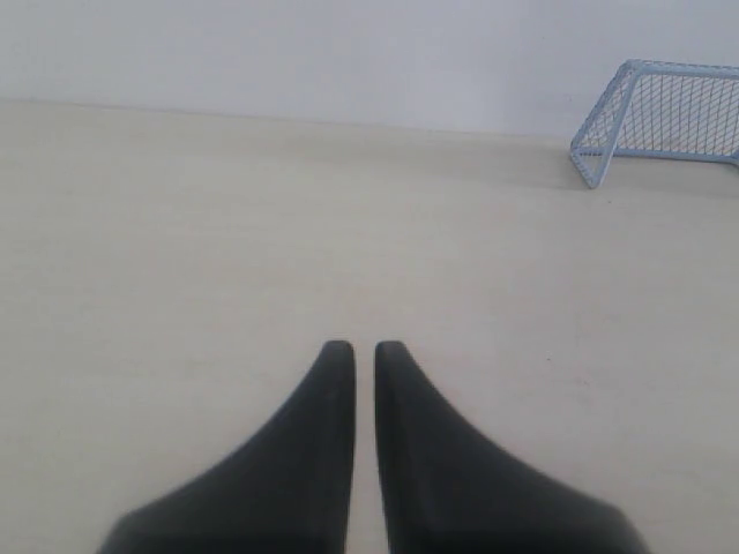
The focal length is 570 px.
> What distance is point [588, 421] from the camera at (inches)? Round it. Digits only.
13
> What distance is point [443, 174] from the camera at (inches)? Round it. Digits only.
23
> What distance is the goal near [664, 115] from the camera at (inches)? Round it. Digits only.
24
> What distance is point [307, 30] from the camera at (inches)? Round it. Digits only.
25
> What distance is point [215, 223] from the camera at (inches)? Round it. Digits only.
19
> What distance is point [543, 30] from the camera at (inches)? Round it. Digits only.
24
